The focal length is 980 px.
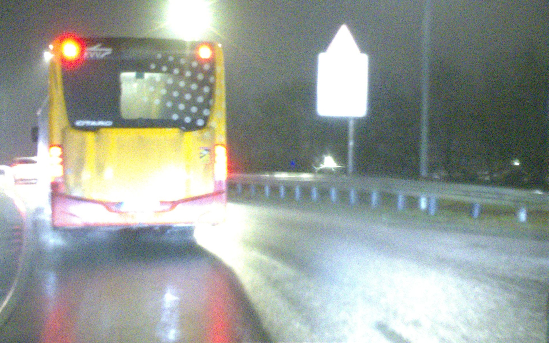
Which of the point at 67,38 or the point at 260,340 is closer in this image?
the point at 260,340

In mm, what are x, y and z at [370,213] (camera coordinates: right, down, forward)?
(2057, 937, 20555)

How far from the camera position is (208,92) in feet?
44.4

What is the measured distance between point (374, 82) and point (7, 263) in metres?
14.6

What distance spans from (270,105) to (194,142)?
40.3ft

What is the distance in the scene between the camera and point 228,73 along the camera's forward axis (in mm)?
13644

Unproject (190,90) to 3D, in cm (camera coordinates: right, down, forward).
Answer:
(-113, -106, 1347)

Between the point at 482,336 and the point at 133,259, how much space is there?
6609mm

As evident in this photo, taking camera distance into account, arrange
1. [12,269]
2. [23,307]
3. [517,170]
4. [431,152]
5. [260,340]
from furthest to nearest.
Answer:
[517,170] → [431,152] → [12,269] → [23,307] → [260,340]

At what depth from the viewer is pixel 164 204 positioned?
13.5 metres

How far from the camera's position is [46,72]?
1310cm

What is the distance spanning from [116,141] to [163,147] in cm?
64

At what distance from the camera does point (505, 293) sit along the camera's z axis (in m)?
10.2

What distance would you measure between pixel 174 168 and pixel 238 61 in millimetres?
1769

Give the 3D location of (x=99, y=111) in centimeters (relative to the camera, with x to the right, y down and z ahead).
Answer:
(-234, -77, 1326)

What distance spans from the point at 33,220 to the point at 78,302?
125 centimetres

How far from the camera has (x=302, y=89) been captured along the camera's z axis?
25606 millimetres

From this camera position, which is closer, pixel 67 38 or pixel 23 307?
pixel 23 307

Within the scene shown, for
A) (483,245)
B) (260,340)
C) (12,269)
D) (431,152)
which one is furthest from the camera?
(431,152)

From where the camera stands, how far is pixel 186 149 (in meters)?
13.5

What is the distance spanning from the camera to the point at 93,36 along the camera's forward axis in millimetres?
13182

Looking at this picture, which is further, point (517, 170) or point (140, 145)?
point (517, 170)

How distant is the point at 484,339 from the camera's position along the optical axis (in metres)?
7.78
